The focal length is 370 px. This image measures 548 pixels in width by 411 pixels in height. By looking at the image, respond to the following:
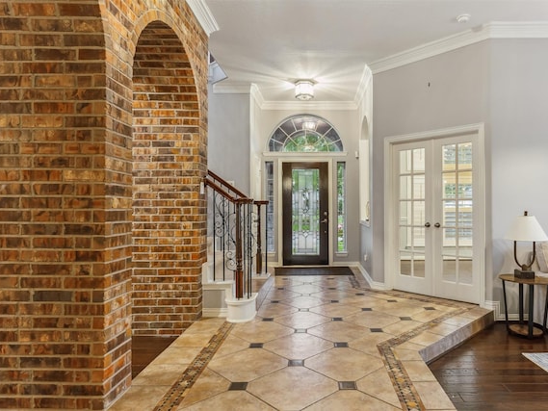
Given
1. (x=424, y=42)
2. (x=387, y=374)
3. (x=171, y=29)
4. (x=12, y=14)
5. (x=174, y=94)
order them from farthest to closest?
1. (x=424, y=42)
2. (x=174, y=94)
3. (x=171, y=29)
4. (x=387, y=374)
5. (x=12, y=14)

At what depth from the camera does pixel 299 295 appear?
15.1 feet

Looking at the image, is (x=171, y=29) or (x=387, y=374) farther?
(x=171, y=29)

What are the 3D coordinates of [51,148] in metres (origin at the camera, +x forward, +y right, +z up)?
(1.98, -1.17, 0.30)

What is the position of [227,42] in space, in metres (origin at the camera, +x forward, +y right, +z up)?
(4.34, -0.54, 1.91)

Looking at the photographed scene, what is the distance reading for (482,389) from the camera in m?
2.47

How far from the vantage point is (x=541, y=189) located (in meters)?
3.80

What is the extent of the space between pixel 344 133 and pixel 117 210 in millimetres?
5328

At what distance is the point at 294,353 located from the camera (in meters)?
2.77

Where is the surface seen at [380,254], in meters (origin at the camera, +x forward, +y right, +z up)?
(4.83, 1.42, -0.65)

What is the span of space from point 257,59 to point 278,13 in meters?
1.17

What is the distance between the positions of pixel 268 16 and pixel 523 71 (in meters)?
2.73

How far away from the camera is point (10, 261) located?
6.51ft

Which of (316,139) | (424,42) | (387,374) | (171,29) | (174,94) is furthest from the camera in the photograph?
(316,139)

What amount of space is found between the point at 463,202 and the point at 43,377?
13.4 ft

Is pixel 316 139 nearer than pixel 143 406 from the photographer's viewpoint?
No

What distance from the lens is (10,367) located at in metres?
2.00

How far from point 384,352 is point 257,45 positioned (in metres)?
3.60

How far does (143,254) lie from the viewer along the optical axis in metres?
3.38

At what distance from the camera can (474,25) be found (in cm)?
381

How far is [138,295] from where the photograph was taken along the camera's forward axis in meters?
3.39

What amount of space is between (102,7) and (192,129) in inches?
59.0
